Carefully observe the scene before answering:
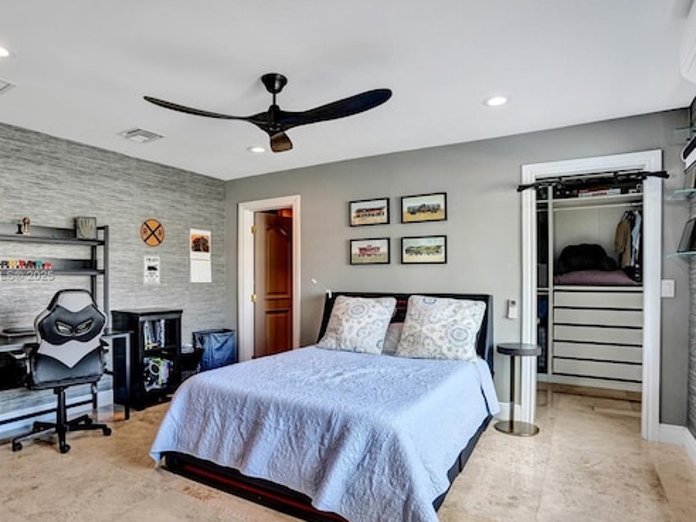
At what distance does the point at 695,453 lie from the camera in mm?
2951

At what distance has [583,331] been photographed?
15.9ft

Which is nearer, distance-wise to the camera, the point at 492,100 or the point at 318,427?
the point at 318,427

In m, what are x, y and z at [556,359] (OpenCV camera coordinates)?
(2.29, 1.10, 4.98)

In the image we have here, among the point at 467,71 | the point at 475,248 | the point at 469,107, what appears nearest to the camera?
the point at 467,71

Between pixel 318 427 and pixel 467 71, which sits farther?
pixel 467 71

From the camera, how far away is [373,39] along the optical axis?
2310mm

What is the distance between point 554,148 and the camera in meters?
3.73

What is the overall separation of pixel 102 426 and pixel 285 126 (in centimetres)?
263

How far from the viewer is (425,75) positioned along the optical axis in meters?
2.75

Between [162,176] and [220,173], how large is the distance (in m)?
0.68

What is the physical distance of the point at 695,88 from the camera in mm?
3013

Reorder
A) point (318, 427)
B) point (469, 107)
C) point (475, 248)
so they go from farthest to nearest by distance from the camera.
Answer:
1. point (475, 248)
2. point (469, 107)
3. point (318, 427)

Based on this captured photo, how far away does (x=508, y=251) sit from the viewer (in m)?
3.85

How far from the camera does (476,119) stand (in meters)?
3.50

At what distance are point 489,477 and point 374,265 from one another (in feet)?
7.46

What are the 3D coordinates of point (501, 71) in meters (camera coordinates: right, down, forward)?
(0.90, -1.12, 2.72)

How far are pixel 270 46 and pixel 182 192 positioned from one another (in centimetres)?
300

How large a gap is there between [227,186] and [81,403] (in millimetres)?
2916

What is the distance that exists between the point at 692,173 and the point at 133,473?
4.19 meters

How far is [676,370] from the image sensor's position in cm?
332

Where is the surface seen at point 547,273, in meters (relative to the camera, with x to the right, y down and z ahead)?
(2.21, 0.14, 5.03)

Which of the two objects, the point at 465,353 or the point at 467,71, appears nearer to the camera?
the point at 467,71
